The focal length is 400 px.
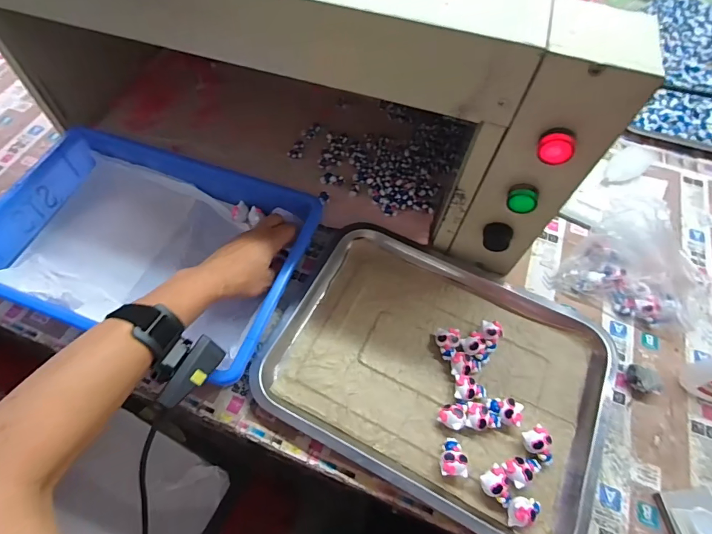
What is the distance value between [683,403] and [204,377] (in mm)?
502

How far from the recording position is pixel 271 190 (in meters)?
0.52

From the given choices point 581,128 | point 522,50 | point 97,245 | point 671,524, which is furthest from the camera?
point 97,245

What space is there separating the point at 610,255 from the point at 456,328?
0.725ft

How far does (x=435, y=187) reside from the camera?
0.56 m

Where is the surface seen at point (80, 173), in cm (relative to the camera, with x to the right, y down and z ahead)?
(-38.9, -13.2, 55.1)

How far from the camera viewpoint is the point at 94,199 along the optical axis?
0.54 m

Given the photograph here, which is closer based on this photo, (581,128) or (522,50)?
(522,50)

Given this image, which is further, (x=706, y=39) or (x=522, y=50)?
(x=706, y=39)

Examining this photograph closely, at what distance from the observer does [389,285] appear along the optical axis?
0.51 meters

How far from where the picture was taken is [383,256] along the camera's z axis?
0.52 m

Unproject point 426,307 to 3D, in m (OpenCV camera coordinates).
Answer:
(0.085, 0.050, 0.500)

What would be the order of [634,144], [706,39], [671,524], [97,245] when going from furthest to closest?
[706,39] > [634,144] > [97,245] > [671,524]

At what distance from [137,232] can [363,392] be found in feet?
1.18

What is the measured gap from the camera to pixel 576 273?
19.88 inches

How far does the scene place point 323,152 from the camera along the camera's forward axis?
590 mm

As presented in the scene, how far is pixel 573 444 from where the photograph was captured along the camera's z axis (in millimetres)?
421

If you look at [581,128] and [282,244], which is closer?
[581,128]

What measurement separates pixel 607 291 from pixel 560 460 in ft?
0.72

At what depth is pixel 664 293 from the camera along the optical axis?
490mm

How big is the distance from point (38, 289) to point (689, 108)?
960 mm

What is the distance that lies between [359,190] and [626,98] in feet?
1.04

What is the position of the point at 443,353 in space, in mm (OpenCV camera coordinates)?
(97, 97, 456)
